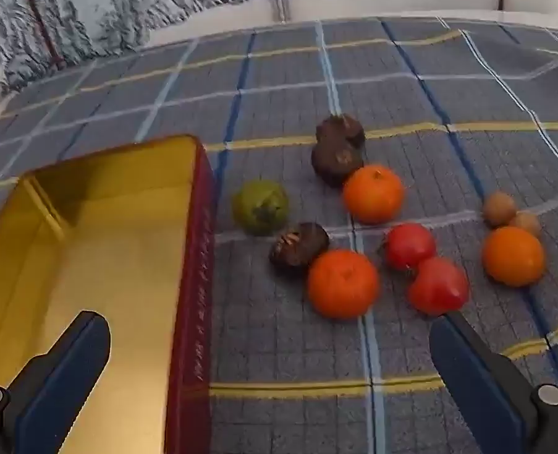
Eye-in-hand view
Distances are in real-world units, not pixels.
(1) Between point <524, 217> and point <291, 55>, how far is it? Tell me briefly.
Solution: They're about 32.5cm apart.
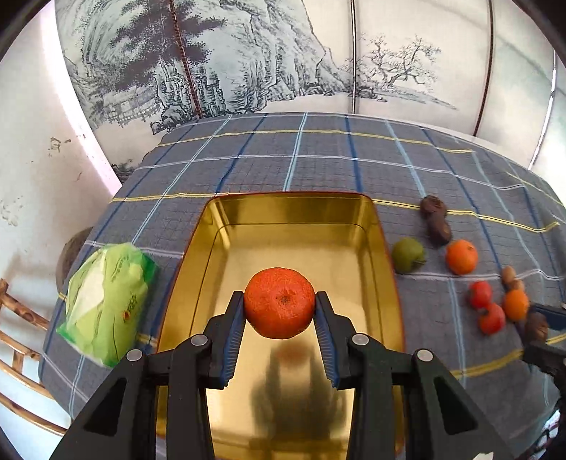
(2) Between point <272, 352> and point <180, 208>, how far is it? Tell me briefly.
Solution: They're about 24.3cm apart.
